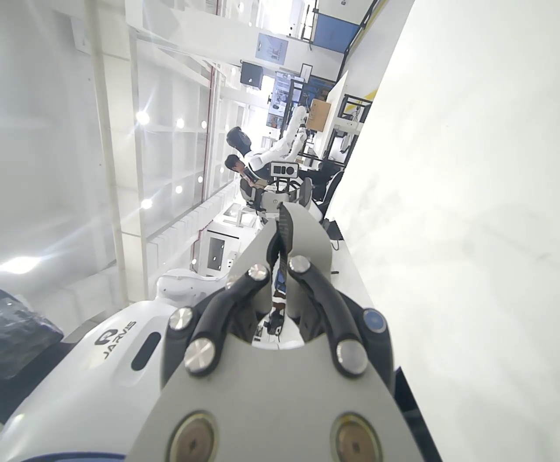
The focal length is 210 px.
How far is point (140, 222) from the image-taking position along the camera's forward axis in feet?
12.097

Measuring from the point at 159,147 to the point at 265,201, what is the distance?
4584mm

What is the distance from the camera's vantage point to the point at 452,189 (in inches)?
9.15

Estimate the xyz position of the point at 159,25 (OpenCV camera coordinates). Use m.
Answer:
(-1.804, -2.849, 2.841)

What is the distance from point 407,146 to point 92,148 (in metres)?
4.288

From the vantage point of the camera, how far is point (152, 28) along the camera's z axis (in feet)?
9.044

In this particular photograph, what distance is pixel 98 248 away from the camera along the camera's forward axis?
11.792 feet

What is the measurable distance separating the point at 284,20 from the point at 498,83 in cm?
604.7

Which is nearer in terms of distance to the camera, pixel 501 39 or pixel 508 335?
pixel 508 335

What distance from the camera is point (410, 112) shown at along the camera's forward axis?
14.46 inches

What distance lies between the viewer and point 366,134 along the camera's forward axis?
55.7cm

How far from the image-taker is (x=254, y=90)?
500.8 cm

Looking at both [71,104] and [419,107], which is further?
[71,104]

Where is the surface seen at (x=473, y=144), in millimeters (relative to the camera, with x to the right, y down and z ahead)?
(213, -85, 220)

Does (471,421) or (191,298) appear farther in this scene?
(191,298)

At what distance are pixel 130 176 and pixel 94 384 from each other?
13.197 ft

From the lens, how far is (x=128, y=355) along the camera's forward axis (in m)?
0.327

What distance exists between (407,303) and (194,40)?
4.750 m

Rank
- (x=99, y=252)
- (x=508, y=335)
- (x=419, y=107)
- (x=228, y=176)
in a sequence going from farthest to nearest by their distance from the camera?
(x=228, y=176) → (x=99, y=252) → (x=419, y=107) → (x=508, y=335)

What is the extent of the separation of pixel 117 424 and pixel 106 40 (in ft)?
13.822

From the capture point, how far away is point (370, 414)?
0.048 metres

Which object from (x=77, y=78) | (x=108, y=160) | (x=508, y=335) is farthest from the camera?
(x=108, y=160)

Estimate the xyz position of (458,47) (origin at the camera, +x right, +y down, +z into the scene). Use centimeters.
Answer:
(25.4, -25.2, 28.6)
